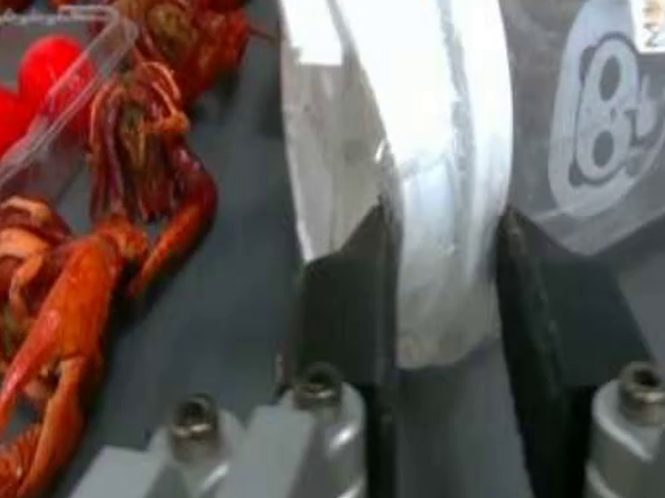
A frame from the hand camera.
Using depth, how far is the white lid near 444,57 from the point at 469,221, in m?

0.024 m

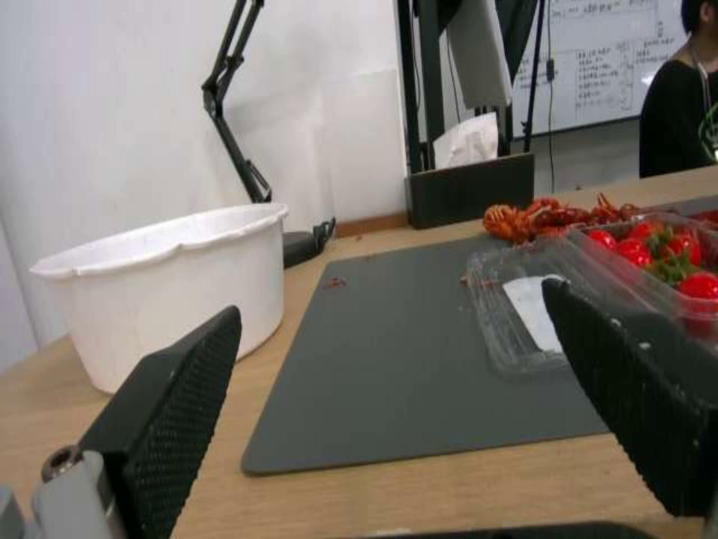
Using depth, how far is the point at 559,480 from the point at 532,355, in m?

0.076 m

